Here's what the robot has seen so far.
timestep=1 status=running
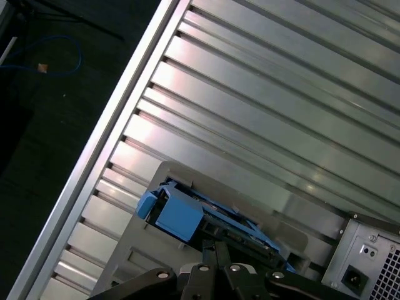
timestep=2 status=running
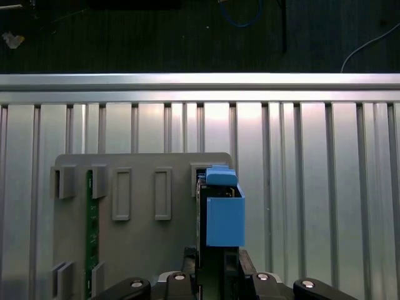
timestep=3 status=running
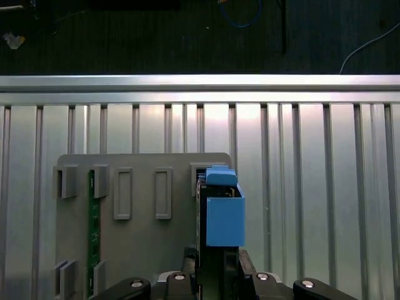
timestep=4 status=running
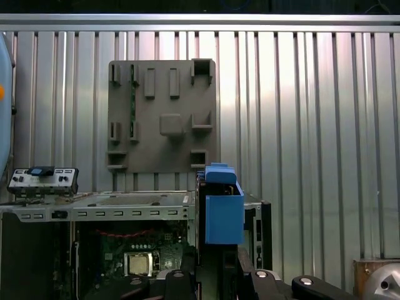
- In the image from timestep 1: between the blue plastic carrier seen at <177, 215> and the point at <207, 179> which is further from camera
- I'd go with the point at <207, 179>.
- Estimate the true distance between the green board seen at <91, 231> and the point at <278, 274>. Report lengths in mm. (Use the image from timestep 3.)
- 223 mm
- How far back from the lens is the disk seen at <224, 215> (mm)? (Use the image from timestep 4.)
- Approximately 124 mm.
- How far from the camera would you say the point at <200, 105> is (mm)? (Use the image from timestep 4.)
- Maybe 474 mm.
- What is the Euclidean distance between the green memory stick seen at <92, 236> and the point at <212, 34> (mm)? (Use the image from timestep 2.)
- About 1099 mm.
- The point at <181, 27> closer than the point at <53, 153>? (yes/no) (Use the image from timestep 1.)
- Yes.
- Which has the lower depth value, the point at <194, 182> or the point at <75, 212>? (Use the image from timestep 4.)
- That's the point at <75, 212>.
